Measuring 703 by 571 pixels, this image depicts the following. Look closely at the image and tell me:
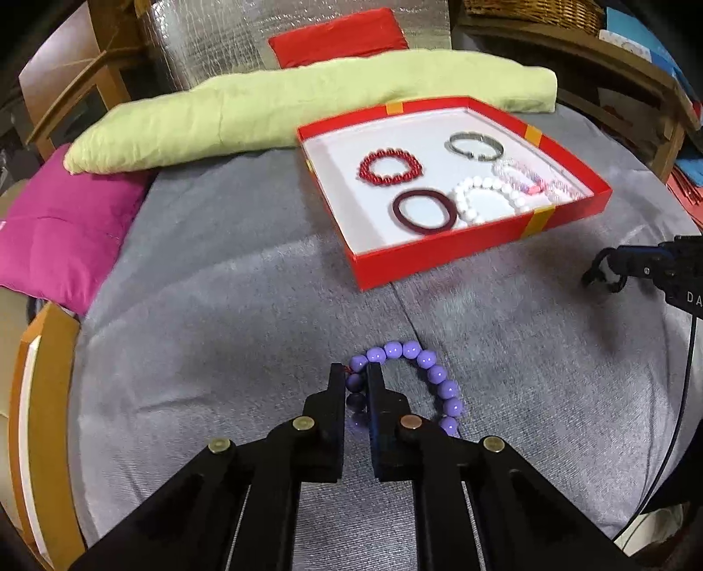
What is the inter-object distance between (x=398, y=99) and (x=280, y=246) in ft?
0.99

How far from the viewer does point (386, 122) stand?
1.001 feet

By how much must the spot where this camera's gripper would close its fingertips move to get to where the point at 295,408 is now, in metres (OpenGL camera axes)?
(-0.029, -0.021, -0.001)

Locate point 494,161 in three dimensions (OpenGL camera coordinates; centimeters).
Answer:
(14.7, 14.3, -22.0)

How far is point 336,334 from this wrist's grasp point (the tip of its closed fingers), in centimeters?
2.9

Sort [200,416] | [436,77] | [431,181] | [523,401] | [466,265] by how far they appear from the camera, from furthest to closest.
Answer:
[436,77]
[431,181]
[466,265]
[200,416]
[523,401]

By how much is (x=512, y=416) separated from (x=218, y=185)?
37.4cm

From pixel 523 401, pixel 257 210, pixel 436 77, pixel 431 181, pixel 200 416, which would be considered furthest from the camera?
pixel 436 77

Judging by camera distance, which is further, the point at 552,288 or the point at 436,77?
the point at 436,77

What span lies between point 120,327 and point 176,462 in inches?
6.26

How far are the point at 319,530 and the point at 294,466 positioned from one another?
0.241 ft

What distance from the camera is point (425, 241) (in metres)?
0.14

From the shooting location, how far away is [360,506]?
101 millimetres

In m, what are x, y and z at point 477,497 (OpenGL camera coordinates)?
(0.036, -0.055, -0.055)

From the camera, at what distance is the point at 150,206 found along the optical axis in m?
0.30

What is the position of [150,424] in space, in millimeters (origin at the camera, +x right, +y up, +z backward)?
(-141, -86, -135)

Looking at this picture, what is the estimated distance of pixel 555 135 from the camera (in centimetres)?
27.5

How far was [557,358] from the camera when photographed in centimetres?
11.9

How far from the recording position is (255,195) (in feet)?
0.85

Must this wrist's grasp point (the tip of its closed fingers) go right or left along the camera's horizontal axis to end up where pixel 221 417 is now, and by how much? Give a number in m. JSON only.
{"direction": "left", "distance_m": 0.075}

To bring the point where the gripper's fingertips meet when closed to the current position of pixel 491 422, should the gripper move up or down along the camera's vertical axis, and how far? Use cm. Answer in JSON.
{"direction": "down", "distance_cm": 2.5}

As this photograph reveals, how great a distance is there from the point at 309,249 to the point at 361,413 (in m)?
0.12

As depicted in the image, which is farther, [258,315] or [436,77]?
[436,77]

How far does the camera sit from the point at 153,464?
12.0 centimetres

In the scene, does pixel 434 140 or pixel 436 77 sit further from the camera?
pixel 436 77

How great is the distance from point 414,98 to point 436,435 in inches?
16.88

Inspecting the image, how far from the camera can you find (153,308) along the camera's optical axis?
195 millimetres
